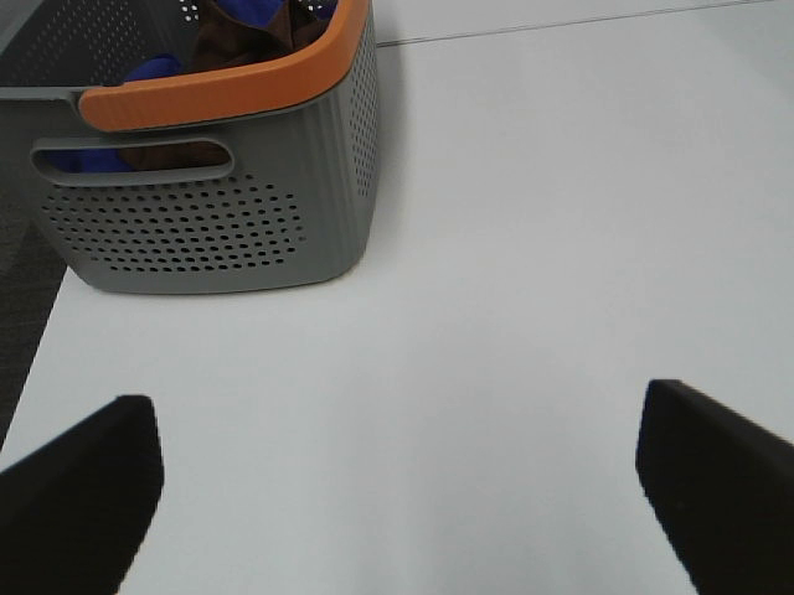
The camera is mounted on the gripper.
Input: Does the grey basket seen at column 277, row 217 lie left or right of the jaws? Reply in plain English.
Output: Aligning the TCP with the grey basket seen at column 277, row 217 requires a shift to the left.
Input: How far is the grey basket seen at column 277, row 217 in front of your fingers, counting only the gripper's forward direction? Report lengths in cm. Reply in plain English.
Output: The approach depth from the fingertips to the grey basket seen at column 277, row 217 is about 29.1 centimetres.
